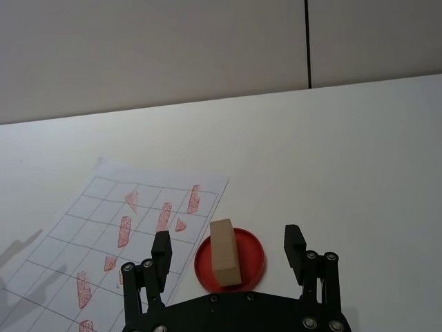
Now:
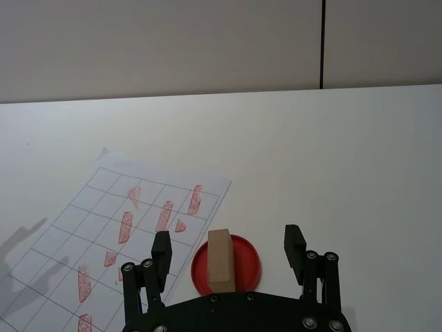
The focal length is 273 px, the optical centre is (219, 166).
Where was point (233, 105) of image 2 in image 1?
[225, 109]
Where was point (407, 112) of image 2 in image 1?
[394, 103]
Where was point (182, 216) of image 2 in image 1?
[182, 216]
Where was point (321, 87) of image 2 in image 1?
[310, 87]
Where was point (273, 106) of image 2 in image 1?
[265, 107]
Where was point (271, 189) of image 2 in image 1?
[269, 183]
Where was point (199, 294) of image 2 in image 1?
[202, 291]
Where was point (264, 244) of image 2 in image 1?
[267, 235]
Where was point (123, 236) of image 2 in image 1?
[122, 240]
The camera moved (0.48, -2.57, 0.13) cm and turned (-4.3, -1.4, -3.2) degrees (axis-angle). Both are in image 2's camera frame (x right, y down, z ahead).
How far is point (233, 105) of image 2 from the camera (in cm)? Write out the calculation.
Match in image 1: (225, 109)
Lens distortion: small
Without the rotation = (225, 109) rotated by (4.3, 1.4, 3.2) degrees = (236, 88)
Disparity in y = 88 - 105 = -17 px
Pixels from centre = 88 - 166 = -78 px
Depth = (focal length × move down - pixels from centre × move ahead) / disparity = (273 × (-2.57) - (-78) × 0.13) / (-17) = (-701.61 - (-10.14)) / (-17) = -691.47 / (-17) = 40.7 cm
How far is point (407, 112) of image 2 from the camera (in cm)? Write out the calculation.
Match in image 1: (394, 103)
Lens distortion: small
Without the rotation = (394, 103) rotated by (4.3, 1.4, 3.2) degrees = (411, 90)
Disparity in y = 90 - 112 = -22 px
Pixels from centre = 90 - 166 = -76 px
Depth = (focal length × move down - pixels from centre × move ahead) / disparity = (273 × (-2.57) - (-76) × 0.13) / (-22) = (-701.61 - (-9.88)) / (-22) = -691.73 / (-22) = 31.4 cm
